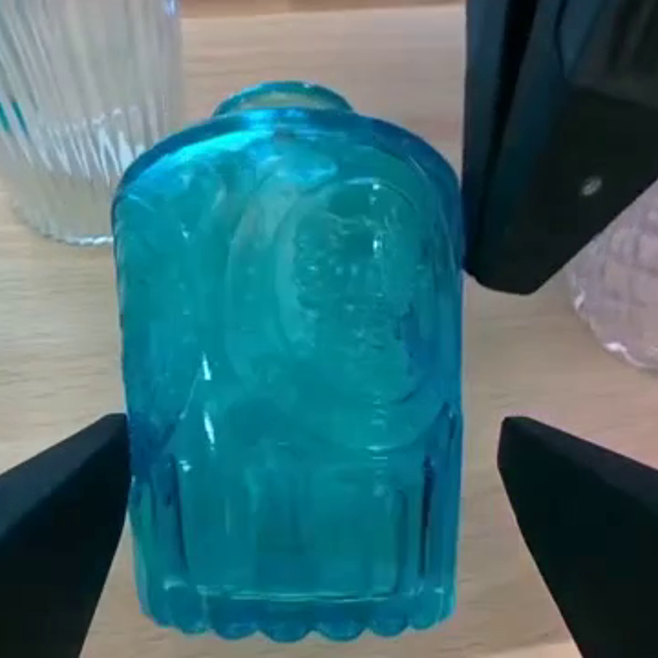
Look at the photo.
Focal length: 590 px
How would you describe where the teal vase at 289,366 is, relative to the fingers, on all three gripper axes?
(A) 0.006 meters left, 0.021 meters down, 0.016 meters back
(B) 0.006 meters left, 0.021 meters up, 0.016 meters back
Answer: B
